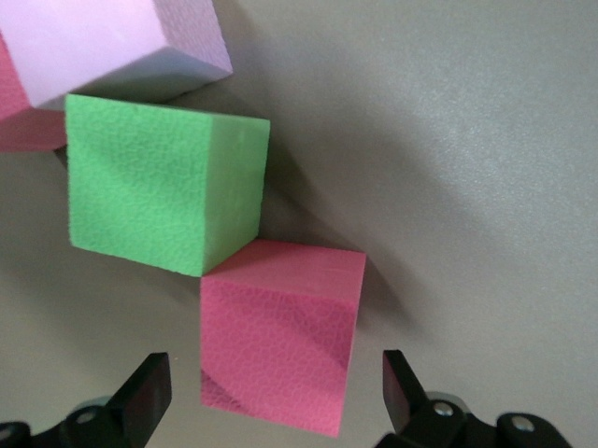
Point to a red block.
[280, 336]

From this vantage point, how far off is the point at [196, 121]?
0.123 metres

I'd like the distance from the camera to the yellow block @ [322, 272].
This image doesn't seem to have a yellow block in it.

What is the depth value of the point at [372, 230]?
0.178 metres

